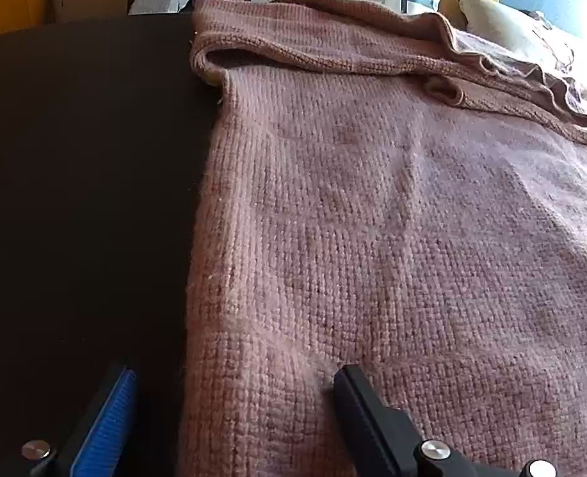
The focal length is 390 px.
Say the depth of pixel (221,0). No need to be exact.
Answer:
13 inches.
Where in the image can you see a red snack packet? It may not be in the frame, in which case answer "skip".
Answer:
skip
